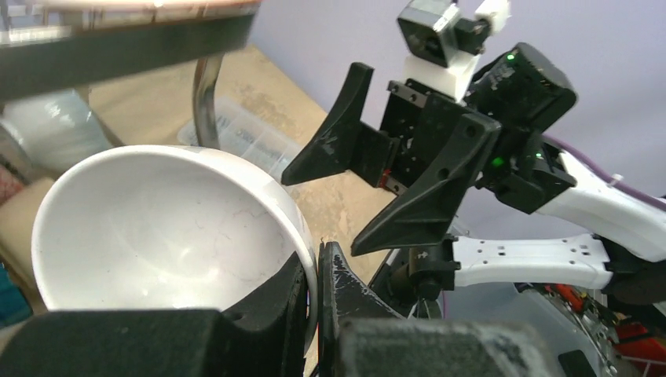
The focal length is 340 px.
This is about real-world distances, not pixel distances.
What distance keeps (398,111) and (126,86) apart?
20.29 inches

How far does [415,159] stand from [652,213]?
0.289 meters

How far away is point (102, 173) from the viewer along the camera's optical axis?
125mm

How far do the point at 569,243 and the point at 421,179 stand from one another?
0.363 m

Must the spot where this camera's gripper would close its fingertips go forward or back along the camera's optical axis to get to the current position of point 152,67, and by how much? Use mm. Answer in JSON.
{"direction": "forward", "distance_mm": 30}

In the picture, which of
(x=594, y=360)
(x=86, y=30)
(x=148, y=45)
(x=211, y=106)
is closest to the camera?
(x=86, y=30)

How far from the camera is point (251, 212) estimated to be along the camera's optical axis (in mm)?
152

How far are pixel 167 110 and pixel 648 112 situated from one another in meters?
0.800

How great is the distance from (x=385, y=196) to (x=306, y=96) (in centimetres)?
30.5

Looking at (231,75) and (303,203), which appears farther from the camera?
(231,75)

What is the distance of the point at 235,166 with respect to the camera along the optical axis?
0.393 ft

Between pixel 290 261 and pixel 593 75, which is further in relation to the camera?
pixel 593 75

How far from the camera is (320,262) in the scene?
4.82 inches

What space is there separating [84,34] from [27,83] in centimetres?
3.1

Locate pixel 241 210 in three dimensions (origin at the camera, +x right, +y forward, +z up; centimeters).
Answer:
(-4.4, 15.3, -0.9)

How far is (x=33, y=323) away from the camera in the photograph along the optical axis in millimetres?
34

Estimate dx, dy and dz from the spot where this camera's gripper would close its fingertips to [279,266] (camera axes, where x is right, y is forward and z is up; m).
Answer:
(-0.019, 0.007, -0.009)

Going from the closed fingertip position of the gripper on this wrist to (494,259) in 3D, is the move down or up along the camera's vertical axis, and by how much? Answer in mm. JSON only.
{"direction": "down", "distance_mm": 72}

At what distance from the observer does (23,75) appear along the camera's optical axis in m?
0.132

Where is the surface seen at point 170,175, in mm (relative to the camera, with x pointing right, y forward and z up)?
(-71, 142, 7)

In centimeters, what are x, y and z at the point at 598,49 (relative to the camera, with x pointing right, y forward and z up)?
(41.0, 52.7, 22.5)

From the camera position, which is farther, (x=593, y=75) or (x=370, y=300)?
(x=593, y=75)

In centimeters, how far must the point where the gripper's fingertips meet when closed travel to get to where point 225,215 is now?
4.7

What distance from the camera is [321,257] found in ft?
0.424

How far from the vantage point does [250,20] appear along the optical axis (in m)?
0.214

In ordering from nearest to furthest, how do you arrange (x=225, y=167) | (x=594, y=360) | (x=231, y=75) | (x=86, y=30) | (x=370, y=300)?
(x=370, y=300) → (x=225, y=167) → (x=86, y=30) → (x=231, y=75) → (x=594, y=360)

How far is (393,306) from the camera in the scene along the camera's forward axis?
57.2 centimetres
